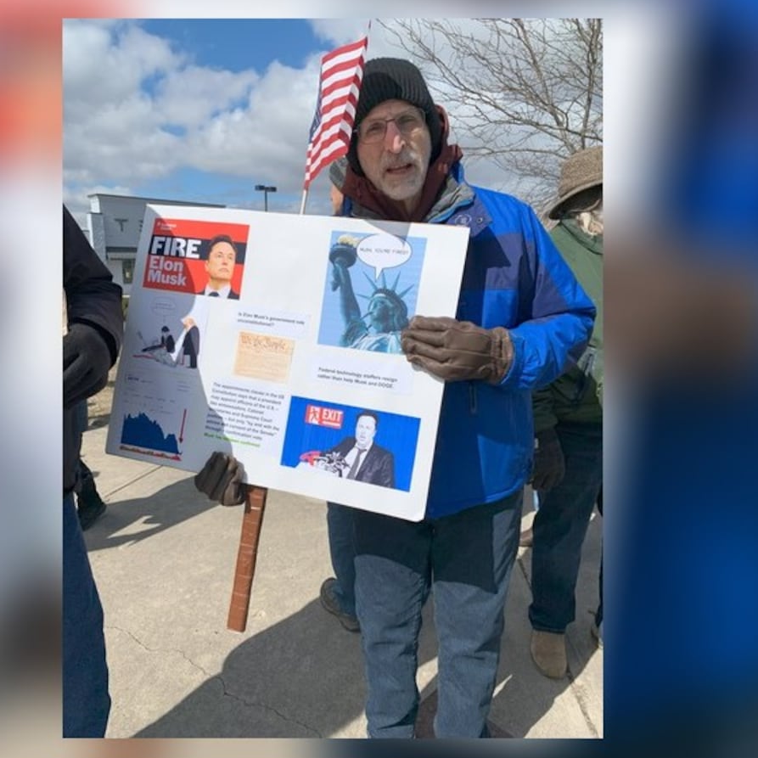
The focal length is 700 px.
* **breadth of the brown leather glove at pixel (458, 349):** 0.12 metres
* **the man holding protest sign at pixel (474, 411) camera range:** 1.64 metres
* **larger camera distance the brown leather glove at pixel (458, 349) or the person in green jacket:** the person in green jacket
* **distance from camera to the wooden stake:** 1.66 metres
